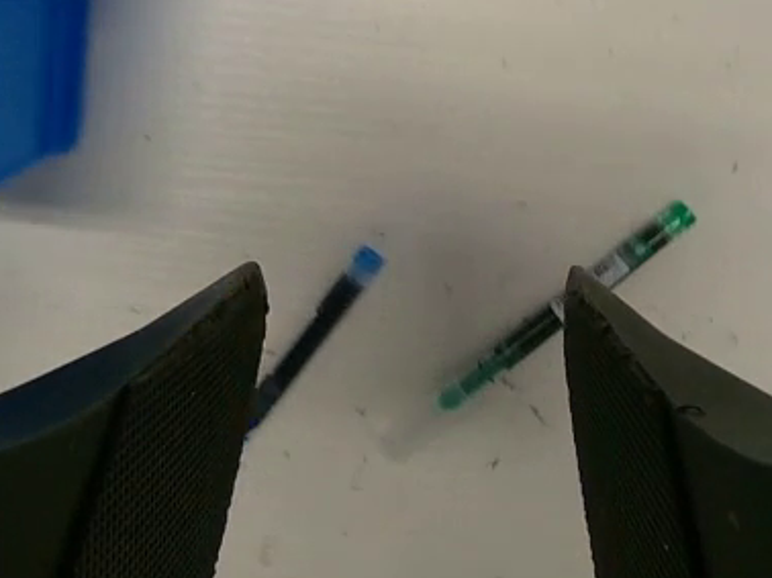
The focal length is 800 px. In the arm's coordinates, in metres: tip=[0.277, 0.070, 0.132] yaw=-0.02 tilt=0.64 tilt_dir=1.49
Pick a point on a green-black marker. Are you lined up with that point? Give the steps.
Green-black marker: pixel (674, 219)
Going straight down, the gripper lands at: (410, 151)
Offset right in the picture ≈ 0.091 m
Offset up in the picture ≈ -0.022 m
Picture right, in the arm's axes = (cos(yaw), sin(yaw)) = (cos(-0.02), sin(-0.02)) = (1.000, -0.020)
Picture up, in the arm's axes = (-sin(yaw), cos(yaw)) = (0.020, 1.000)
Move = offset right × picture right + offset up × picture up = 0.091 × (1.000, -0.020) + (-0.022) × (0.020, 1.000) = (0.091, -0.024) m
Target = tip + move = (0.277, 0.070) + (0.091, -0.024) = (0.368, 0.046) m
Distance to move = √(0.091² + (-0.024)²) = 0.094 m
Lined up (within 0.02 m)? 0.094 ≥ 0.02, so no
